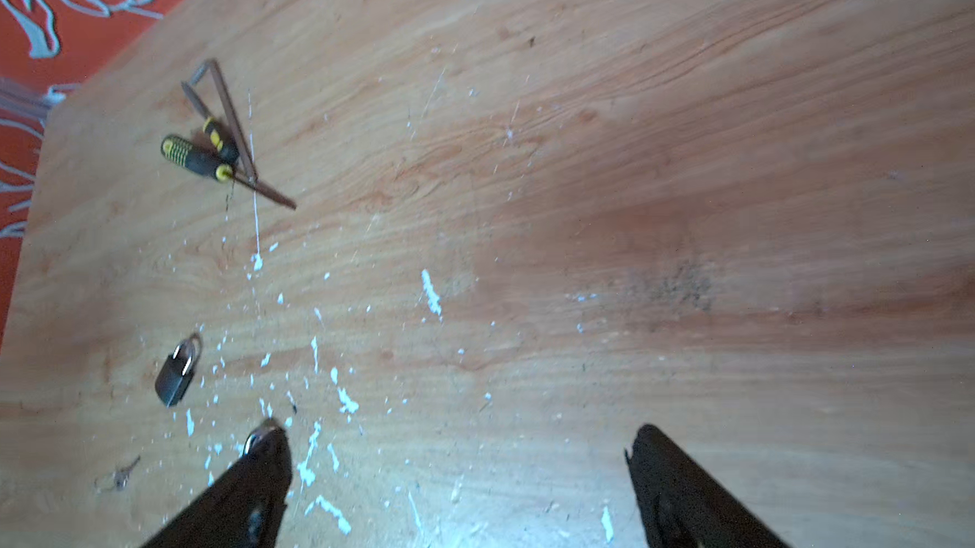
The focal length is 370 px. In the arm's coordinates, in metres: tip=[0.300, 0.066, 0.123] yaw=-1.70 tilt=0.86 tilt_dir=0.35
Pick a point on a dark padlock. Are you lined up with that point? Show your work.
Dark padlock: at (177, 372)
Where the gripper would land if lowered straight down: (562, 394)
Gap right in the image ≈ -0.327 m
Gap up in the image ≈ 0.003 m
Image right, in the arm's axes = (cos(yaw), sin(yaw)) = (cos(-1.70), sin(-1.70)) = (-0.129, -0.992)
Image up, in the arm's axes = (-sin(yaw), cos(yaw)) = (0.992, -0.129)
Move = gap right × image right + gap up × image up = -0.327 × (-0.129, -0.992) + 0.003 × (0.992, -0.129) = (0.045, 0.324) m
New position = tip + move = (0.300, 0.066) + (0.045, 0.324) = (0.345, 0.390) m
Length of the move = √(0.045² + 0.324²) = 0.327 m
Lined up (within 0.02 m)? 0.327 ≥ 0.02, so no
